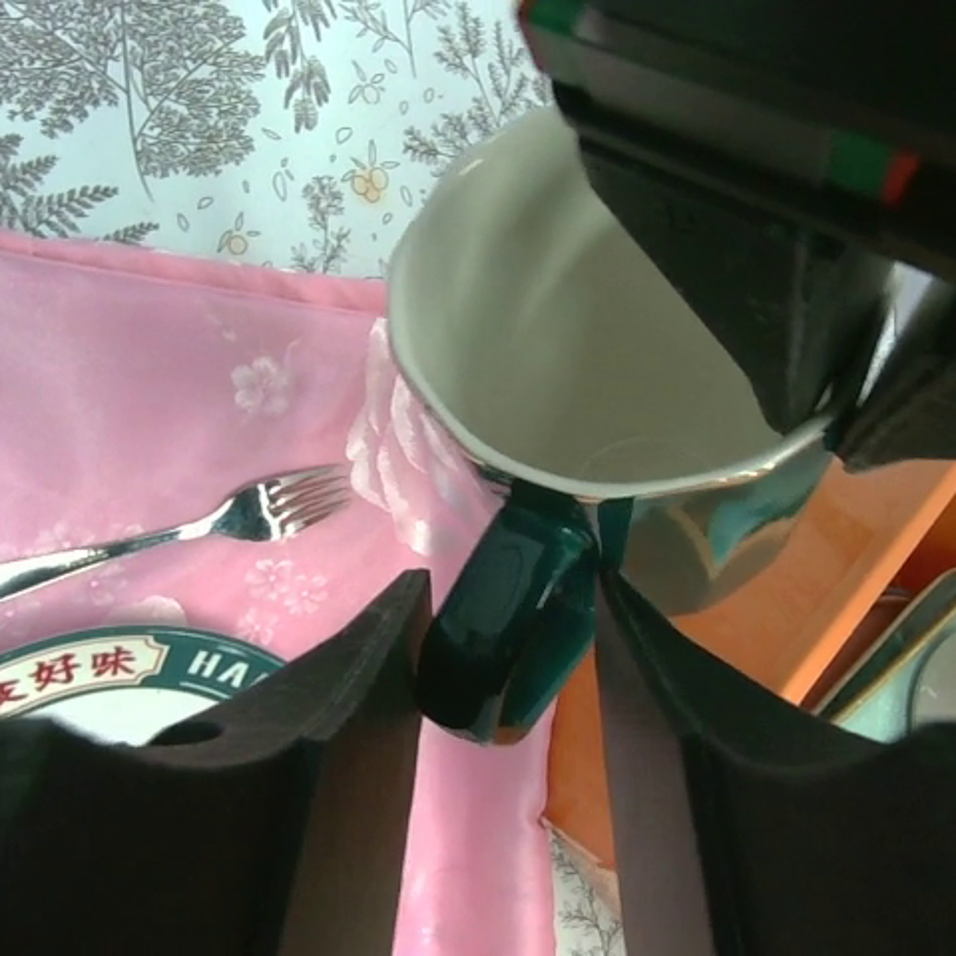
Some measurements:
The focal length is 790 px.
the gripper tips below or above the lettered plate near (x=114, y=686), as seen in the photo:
Above.
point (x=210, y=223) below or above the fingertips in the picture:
Above.
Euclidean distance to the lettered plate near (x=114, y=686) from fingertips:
0.20 m.
